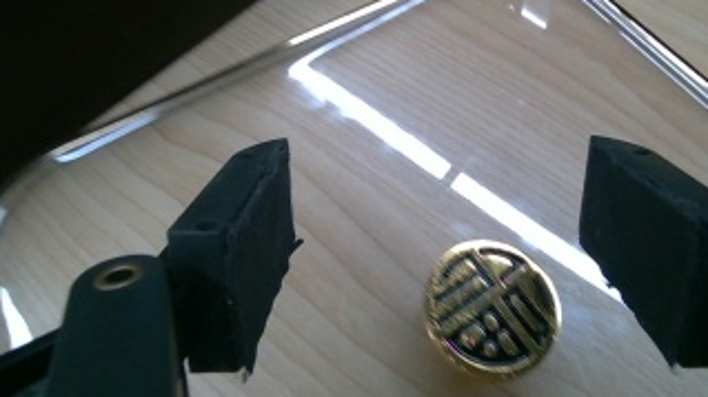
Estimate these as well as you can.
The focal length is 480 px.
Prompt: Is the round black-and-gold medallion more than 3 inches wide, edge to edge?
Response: No

